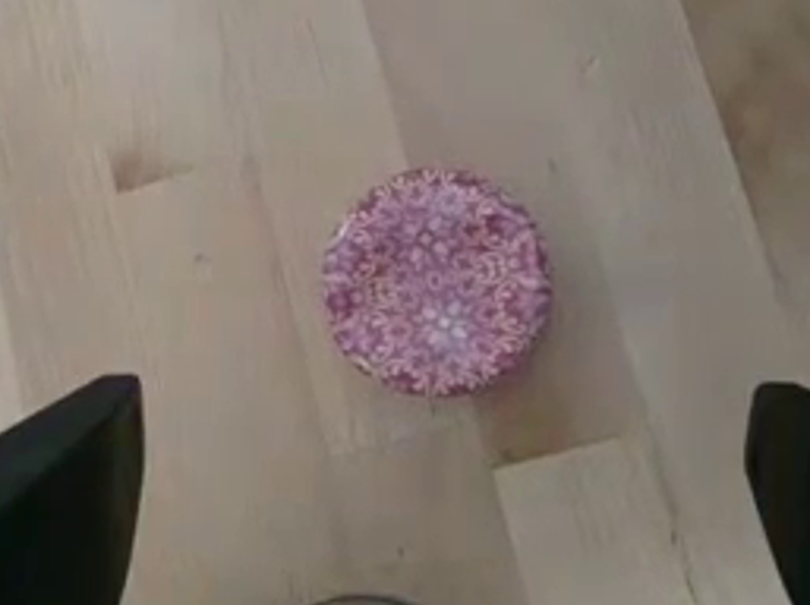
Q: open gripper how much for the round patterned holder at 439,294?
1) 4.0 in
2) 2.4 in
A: 2
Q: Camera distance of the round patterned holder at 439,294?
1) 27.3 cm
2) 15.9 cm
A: 1
